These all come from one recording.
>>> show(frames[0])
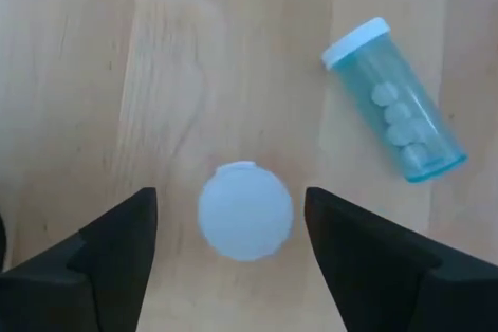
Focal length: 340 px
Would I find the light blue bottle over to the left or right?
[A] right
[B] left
A
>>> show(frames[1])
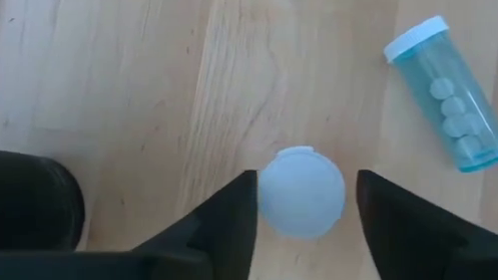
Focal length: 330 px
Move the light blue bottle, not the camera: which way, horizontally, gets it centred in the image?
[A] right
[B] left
B
